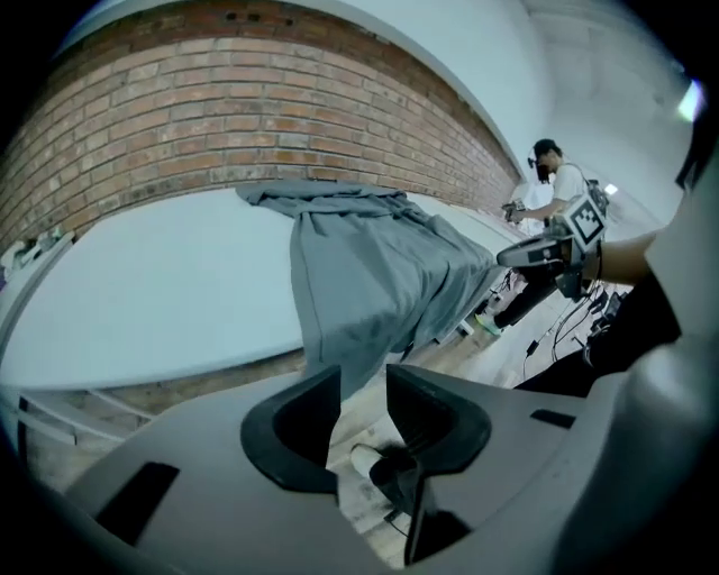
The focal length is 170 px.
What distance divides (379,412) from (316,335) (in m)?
0.775

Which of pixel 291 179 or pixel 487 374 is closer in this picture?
pixel 291 179

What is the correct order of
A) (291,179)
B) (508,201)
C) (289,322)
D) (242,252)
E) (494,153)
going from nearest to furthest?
(289,322) < (242,252) < (291,179) < (494,153) < (508,201)

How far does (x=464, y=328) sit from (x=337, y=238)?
1228 millimetres

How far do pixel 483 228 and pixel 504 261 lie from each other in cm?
57.0

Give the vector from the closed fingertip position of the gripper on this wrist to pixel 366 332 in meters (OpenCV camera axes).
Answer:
(-0.005, -0.006, 0.057)

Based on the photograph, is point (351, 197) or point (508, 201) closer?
point (351, 197)

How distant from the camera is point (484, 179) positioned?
49.76 inches

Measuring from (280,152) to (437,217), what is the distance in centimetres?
59.7

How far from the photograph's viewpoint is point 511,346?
1.108 m

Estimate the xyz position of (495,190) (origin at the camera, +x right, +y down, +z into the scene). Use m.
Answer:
(1.541, -1.121, 1.522)

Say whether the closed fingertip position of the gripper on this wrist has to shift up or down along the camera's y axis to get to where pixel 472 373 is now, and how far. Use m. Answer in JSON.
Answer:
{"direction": "down", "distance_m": 0.495}

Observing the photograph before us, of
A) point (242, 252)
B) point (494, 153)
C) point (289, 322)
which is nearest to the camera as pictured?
point (289, 322)

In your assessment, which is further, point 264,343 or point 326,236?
point 326,236

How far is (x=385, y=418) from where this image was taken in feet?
2.163

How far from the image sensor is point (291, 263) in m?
0.196

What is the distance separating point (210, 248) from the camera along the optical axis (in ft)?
0.630

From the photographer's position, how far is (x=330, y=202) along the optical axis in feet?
1.218

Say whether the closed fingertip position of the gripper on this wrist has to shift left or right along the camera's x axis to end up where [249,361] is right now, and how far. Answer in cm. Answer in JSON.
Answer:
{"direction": "left", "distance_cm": 10.0}

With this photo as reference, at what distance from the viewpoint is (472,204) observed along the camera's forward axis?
143.6cm

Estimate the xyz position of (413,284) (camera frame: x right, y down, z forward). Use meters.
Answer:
(0.062, -0.002, 0.203)

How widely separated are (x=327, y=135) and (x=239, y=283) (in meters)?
0.698

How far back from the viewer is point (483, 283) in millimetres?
374

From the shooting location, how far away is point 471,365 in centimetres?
92.3

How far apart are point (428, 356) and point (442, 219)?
843 millimetres

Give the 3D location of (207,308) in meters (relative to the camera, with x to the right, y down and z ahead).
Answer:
(-0.152, 0.022, 0.129)

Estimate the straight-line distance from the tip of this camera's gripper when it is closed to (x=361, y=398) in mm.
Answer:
768
